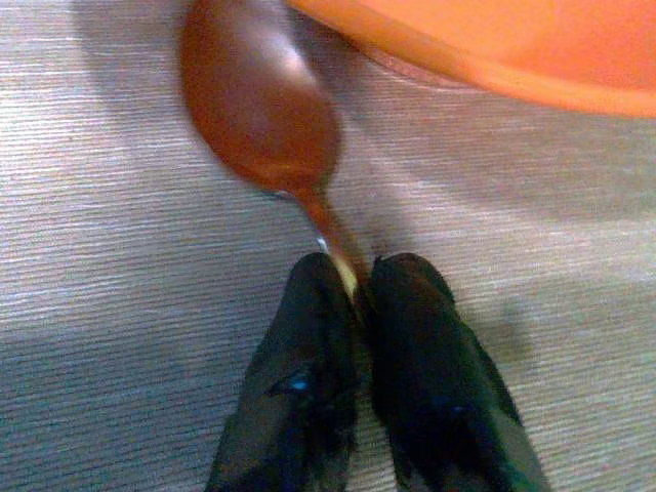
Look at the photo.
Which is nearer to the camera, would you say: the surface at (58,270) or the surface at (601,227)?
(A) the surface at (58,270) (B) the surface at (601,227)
(A)
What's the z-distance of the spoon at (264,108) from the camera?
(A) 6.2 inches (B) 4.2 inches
(B)
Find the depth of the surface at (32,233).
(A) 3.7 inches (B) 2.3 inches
(A)
